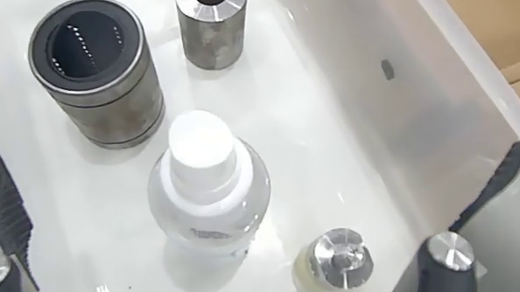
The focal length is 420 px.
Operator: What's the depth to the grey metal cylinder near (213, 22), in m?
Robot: Close to 0.211 m.
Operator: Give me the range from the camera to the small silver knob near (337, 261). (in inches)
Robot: About 6.7 in from the camera.
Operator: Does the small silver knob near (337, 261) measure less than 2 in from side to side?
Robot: yes
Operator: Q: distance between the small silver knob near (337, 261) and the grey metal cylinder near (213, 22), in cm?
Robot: Straight line: 12.7 cm.
